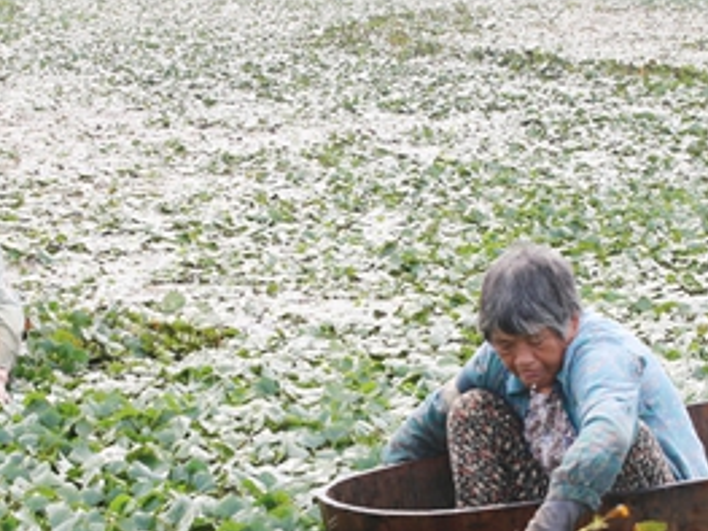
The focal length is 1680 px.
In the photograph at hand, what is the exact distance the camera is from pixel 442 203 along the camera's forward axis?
9348mm

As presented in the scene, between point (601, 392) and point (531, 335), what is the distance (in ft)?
0.62

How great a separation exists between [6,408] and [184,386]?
0.84 m

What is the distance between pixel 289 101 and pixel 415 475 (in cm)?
1035

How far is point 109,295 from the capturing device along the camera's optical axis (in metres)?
7.39

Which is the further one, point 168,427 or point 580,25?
point 580,25

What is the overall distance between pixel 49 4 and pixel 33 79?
9.63 metres

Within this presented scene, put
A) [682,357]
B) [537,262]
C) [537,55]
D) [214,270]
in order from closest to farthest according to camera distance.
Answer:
1. [537,262]
2. [682,357]
3. [214,270]
4. [537,55]

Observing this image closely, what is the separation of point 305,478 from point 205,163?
674 cm

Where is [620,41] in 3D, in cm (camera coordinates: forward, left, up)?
(1932, -309, 259)

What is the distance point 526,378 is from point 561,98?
420 inches

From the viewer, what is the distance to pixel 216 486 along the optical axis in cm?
453

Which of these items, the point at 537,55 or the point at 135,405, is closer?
the point at 135,405

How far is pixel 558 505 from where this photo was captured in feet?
11.5

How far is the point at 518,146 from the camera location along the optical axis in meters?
11.5

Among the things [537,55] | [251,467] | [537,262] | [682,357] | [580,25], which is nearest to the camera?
[537,262]

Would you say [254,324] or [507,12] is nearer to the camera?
[254,324]

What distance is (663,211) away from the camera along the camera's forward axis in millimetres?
8890

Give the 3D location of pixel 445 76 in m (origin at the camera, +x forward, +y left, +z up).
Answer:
(15.77, -0.86, 1.78)

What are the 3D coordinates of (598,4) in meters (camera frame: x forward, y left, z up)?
(25.53, -3.75, 4.00)

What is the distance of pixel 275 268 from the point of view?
791 centimetres

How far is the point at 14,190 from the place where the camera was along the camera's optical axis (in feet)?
33.1

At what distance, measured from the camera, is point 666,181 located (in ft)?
32.7
